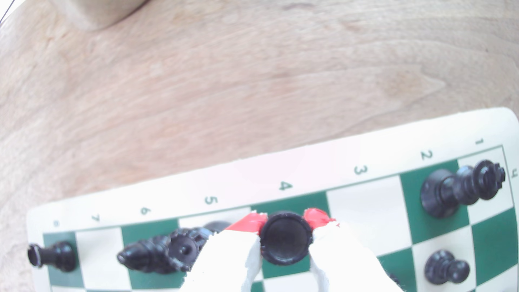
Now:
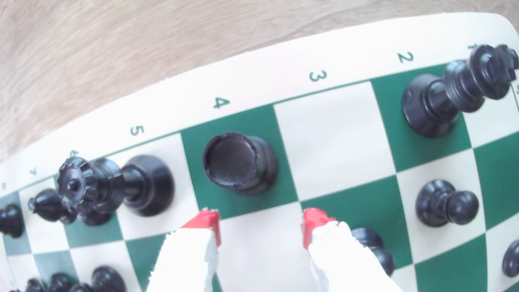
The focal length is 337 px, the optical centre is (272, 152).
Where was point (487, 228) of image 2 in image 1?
[477, 285]
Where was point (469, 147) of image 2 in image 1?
[468, 224]
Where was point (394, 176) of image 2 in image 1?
[410, 247]
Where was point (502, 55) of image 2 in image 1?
[495, 171]
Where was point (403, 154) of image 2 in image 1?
[418, 231]
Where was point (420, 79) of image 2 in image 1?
[436, 173]
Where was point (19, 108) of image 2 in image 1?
[79, 155]
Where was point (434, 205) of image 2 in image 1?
[438, 269]
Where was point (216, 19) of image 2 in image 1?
[282, 113]
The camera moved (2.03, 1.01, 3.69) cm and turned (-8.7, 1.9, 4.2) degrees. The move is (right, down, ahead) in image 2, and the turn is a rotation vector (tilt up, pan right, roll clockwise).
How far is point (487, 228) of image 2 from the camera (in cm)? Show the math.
In image 1: (477, 285)
Lens distortion: too large to triangulate
Depth ≈ 11.0 cm
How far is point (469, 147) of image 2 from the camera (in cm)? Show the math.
In image 1: (468, 224)
Lens distortion: too large to triangulate
Depth ≈ 11.4 cm
